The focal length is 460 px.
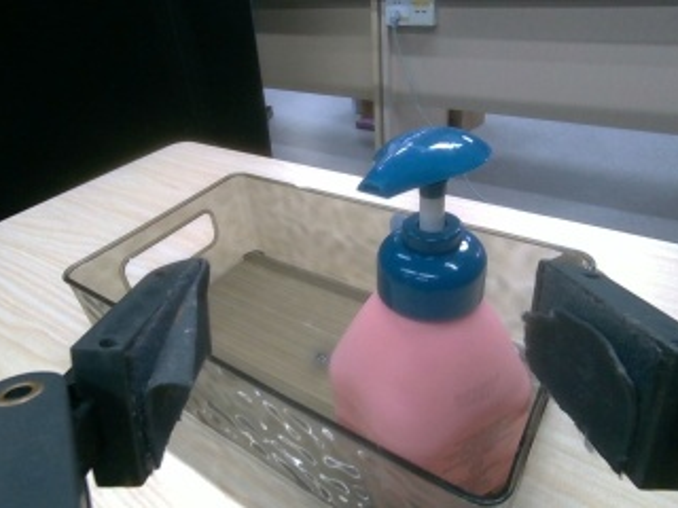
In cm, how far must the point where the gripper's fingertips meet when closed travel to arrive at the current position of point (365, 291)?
24.1

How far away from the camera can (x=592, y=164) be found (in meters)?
1.88

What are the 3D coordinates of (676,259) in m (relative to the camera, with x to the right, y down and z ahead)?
(0.257, 0.004, 0.355)

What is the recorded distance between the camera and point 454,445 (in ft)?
0.54

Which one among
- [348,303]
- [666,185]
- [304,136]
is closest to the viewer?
[348,303]

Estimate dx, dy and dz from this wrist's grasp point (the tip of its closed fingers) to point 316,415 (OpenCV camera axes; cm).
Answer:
(-1.4, 5.5, 6.3)

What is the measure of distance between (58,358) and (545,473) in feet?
1.04

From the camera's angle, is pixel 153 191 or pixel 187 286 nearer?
pixel 187 286

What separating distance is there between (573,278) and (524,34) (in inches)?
58.78

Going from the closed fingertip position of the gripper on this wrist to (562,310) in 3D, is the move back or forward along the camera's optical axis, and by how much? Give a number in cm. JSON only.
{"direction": "back", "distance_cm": 2.4}

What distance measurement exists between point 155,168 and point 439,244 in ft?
1.74

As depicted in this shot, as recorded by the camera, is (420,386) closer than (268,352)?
Yes

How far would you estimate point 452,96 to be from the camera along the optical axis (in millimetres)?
1557

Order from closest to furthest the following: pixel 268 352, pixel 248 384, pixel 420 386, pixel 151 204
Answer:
pixel 420 386 < pixel 248 384 < pixel 268 352 < pixel 151 204

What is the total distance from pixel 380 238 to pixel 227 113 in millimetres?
1252

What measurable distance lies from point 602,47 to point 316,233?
1.29m

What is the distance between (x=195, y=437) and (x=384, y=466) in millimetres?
138

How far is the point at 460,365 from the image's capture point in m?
0.16

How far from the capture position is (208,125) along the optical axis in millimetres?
1513

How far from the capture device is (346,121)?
8.156 feet

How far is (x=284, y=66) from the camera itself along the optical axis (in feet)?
6.19

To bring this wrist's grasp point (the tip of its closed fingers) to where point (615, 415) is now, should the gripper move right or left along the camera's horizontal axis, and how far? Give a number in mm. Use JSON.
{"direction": "right", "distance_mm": 39}

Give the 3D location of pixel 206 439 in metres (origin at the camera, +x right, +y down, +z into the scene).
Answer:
(-0.075, 0.105, 0.257)

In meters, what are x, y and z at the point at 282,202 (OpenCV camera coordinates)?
(-0.044, -0.040, 0.355)

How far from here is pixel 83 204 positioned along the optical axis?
51.8 centimetres

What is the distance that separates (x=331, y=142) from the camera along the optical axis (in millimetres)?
2255

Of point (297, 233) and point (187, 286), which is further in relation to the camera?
point (297, 233)
